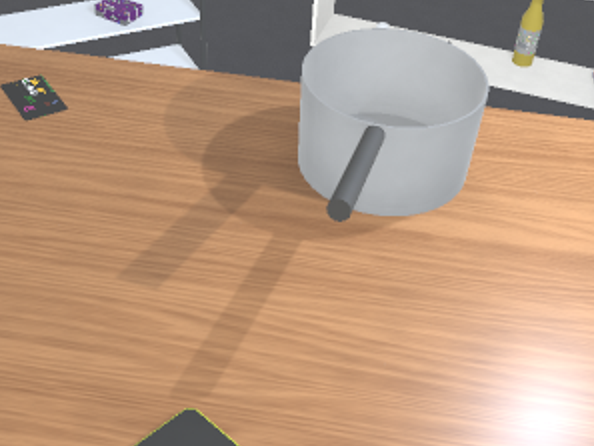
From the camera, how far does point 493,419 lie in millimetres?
813

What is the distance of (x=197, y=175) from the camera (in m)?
1.050

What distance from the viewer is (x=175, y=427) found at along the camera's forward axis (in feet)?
2.545

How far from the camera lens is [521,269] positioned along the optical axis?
37.95 inches

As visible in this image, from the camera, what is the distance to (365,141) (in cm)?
90.8

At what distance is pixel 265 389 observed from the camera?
2.701ft

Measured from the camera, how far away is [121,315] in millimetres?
881

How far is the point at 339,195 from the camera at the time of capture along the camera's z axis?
2.647ft
